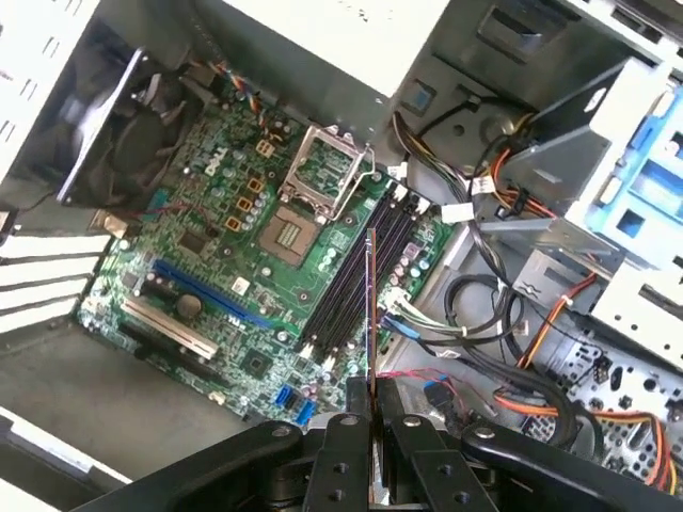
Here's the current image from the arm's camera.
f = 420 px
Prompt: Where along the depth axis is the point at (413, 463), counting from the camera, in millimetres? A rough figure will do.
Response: 91 millimeters

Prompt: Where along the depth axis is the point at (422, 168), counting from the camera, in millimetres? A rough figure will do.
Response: 362 millimeters

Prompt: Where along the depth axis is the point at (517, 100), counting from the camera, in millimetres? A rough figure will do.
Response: 346 millimeters

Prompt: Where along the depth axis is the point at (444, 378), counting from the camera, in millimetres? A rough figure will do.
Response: 345 millimeters

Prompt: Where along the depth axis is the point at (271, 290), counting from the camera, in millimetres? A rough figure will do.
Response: 361 millimeters

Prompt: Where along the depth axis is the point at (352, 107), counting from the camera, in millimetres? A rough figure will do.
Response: 259 millimeters

